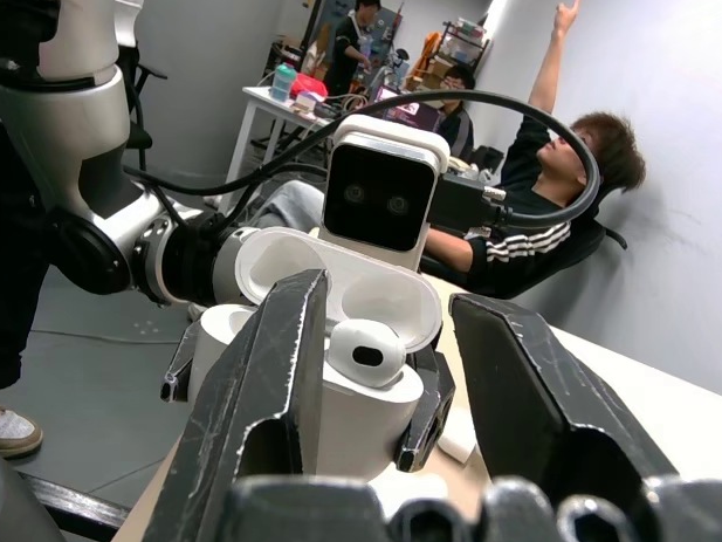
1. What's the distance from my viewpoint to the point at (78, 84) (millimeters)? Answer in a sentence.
The estimated depth of the point at (78, 84) from the camera is 240 mm.
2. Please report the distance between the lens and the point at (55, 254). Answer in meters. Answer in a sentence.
Relative to the camera, the point at (55, 254) sits at a depth of 0.293 m.
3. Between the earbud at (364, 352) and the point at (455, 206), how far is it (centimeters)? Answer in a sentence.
Measured in 3D, the distance from the point at (455, 206) to the earbud at (364, 352) is 8.7 cm.
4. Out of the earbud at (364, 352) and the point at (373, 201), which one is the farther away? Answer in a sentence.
Given the earbud at (364, 352) and the point at (373, 201), the farther one from the lens is the point at (373, 201).
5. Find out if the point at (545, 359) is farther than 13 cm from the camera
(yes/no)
no
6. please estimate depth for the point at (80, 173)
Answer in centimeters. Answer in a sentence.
The estimated depth of the point at (80, 173) from the camera is 26.7 cm.
